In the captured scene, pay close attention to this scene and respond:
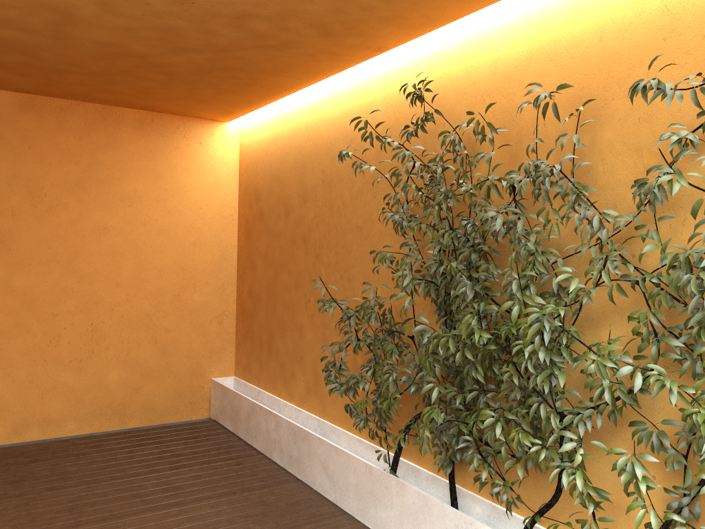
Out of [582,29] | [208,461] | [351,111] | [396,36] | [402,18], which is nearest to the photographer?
[582,29]

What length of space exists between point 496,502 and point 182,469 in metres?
2.56

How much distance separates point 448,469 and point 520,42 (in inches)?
90.7

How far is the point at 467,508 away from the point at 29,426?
395 centimetres

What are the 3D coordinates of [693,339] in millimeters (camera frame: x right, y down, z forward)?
(1234, 273, 2209)

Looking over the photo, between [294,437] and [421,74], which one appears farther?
[294,437]

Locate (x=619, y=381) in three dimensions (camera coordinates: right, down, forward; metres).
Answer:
(1.07, 0.47, 2.45)

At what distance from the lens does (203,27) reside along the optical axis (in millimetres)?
3547

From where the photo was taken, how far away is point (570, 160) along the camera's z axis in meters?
2.69

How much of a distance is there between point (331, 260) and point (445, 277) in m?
1.76

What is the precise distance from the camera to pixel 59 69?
449cm

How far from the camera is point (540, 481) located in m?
2.99

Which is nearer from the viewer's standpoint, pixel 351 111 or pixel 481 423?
pixel 481 423

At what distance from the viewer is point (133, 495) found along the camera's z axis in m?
4.18

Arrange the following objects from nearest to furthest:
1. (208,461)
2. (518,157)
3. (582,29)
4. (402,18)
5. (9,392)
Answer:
(582,29)
(518,157)
(402,18)
(208,461)
(9,392)

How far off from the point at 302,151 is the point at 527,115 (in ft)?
7.94

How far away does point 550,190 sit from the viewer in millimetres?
2959

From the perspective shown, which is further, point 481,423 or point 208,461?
point 208,461

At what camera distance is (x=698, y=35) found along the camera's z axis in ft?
7.77

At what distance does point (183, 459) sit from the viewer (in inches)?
194

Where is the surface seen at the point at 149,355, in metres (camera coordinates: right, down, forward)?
(-1.94, 0.87, 5.85)

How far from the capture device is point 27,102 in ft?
17.1

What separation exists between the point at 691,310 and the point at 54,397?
515 cm
